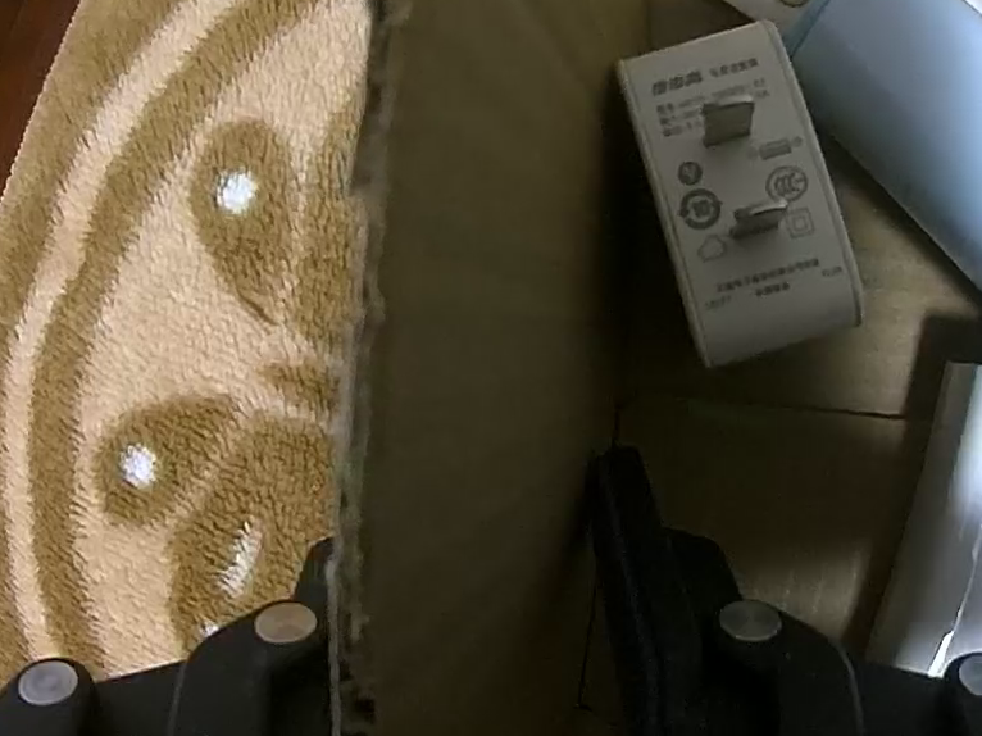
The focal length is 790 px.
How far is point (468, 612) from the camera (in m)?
0.07
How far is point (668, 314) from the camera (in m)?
0.14
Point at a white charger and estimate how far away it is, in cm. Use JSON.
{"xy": [730, 151], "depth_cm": 9.7}
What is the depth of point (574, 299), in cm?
10.0
